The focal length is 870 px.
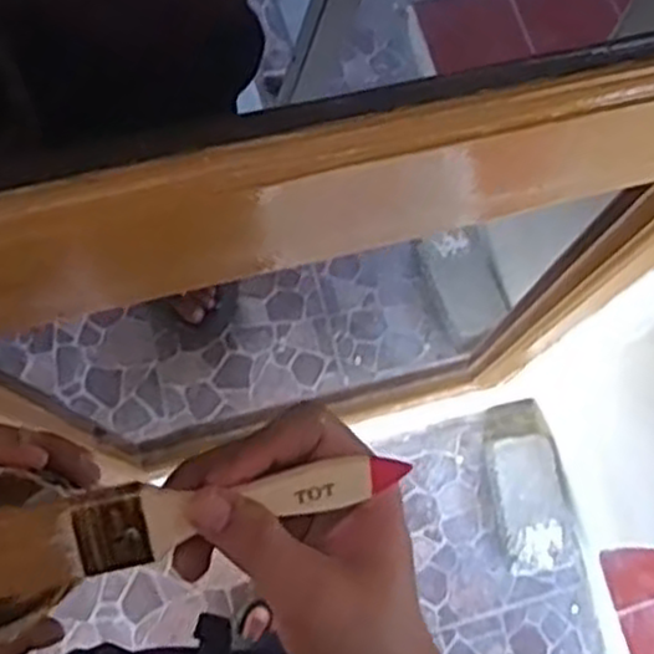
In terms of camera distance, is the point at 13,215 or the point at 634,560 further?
the point at 634,560

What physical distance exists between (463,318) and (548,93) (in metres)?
1.237

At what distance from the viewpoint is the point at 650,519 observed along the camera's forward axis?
4.299ft

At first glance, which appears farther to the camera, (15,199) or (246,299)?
(246,299)

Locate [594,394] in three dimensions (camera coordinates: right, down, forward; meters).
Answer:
(0.455, 0.115, 1.471)

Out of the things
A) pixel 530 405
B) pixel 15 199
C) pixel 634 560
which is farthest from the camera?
pixel 530 405

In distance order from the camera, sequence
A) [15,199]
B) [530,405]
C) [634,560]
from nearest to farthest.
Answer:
[15,199]
[634,560]
[530,405]

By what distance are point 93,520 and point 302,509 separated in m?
0.074

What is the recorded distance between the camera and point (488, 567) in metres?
1.477

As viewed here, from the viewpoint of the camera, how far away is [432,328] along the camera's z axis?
157.3 centimetres

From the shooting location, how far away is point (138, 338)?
1589mm

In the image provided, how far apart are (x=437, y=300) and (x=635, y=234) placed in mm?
974

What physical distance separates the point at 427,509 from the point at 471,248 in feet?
1.550

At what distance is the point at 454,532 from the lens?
1.492m

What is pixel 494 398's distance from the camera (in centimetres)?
156.5

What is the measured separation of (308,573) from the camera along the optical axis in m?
0.328

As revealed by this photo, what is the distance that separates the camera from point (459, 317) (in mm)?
1557

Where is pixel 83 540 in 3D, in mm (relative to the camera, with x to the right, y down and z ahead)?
(-86, 75, 331)

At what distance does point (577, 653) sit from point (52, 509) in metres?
1.312

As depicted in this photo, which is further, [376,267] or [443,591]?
[376,267]

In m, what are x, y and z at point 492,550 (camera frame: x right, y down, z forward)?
(0.278, 0.368, 1.485)

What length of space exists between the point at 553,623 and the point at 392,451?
37.8cm

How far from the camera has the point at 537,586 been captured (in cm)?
147.0
